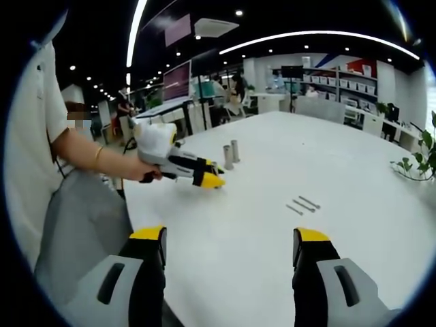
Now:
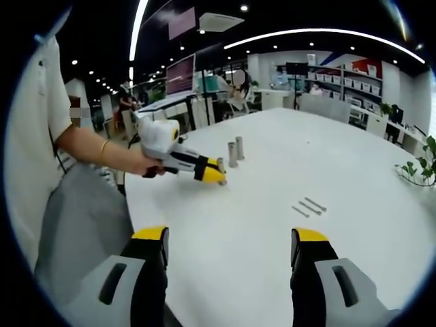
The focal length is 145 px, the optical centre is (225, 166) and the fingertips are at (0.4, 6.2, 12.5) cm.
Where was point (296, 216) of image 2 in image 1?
[290, 214]
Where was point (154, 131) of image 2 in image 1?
[152, 136]
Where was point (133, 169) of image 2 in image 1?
[129, 176]
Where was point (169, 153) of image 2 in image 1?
[167, 158]
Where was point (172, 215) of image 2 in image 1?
[171, 220]
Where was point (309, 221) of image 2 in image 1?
[303, 218]
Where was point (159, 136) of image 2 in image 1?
[157, 140]
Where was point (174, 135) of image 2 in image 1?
[172, 139]
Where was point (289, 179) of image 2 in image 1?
[283, 179]
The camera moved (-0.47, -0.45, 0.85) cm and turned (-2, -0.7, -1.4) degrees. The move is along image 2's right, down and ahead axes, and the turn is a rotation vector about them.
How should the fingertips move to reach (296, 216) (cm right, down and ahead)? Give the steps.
In image 1: (290, 214)
Lens distortion: too large to triangulate
Depth by eye ≈ 22.2 cm
Right of the camera ≈ 12.5 cm
Down from the camera ≈ 8.8 cm
From the fingertips = (right, down, depth) - fingertips = (12.5, 8.8, 22.2) - (0.4, 6.2, 12.5) = (12.1, 2.6, 9.7) cm
Between the fingers? no
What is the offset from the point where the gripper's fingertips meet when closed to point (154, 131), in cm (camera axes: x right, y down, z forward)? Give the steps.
In image 1: (152, 136)
Lens distortion: too large to triangulate
Depth by eye ≈ 23.1 cm
Right of the camera ≈ -12.7 cm
Down from the camera ≈ -6.2 cm
From the fingertips = (right, down, depth) - fingertips = (-12.7, -6.2, 23.1) - (0.4, 6.2, 12.5) = (-13.1, -12.4, 10.6) cm
Between the fingers? no
